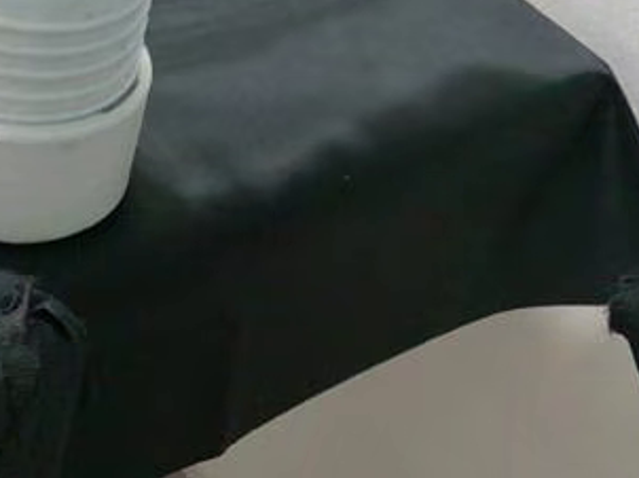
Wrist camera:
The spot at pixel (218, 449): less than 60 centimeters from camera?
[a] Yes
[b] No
[a] Yes
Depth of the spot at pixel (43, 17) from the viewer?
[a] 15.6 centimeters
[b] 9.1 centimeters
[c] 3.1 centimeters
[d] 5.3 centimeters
[a] 15.6 centimeters
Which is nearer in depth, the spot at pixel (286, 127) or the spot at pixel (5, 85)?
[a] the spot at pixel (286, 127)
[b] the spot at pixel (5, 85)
[b] the spot at pixel (5, 85)
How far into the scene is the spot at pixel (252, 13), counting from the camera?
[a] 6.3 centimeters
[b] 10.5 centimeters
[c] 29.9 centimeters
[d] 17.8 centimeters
[c] 29.9 centimeters
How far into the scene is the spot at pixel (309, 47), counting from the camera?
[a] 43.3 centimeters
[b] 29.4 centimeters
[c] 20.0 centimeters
[b] 29.4 centimeters
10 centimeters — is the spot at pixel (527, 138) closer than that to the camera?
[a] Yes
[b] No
[b] No
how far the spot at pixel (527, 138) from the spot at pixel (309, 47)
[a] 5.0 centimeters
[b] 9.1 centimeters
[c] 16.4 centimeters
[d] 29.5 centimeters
[b] 9.1 centimeters
